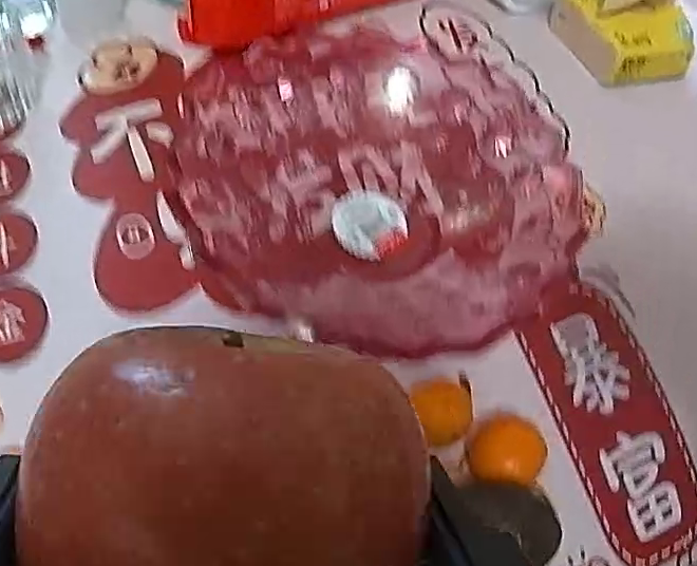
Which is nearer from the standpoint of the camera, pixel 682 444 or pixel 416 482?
pixel 416 482

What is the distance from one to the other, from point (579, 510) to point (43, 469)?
14.62 inches

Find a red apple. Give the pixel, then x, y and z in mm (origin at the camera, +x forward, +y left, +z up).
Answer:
(224, 516), at (73, 14, -28)

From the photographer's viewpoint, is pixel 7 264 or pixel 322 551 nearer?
pixel 322 551

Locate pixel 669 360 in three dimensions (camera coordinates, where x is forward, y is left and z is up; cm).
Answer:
(44.3, -24.3, -5.4)

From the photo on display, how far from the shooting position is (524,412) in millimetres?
405

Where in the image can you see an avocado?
(525,522)

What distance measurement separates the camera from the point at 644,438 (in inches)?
15.99

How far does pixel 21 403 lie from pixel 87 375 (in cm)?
32.3

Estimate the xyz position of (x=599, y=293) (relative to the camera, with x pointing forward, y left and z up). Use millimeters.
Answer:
(464, -190, -6)

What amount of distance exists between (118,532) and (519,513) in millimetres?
294

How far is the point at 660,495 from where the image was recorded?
1.266 feet

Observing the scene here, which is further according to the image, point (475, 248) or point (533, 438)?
point (475, 248)

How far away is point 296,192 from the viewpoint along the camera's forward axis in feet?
1.545

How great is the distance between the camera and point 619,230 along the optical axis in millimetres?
501

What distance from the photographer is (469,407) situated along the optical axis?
0.371 metres

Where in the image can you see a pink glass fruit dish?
(372, 200)

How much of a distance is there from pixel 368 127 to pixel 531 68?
212 millimetres

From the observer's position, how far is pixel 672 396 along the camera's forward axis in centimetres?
42.7

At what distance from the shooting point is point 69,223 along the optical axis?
0.434 metres
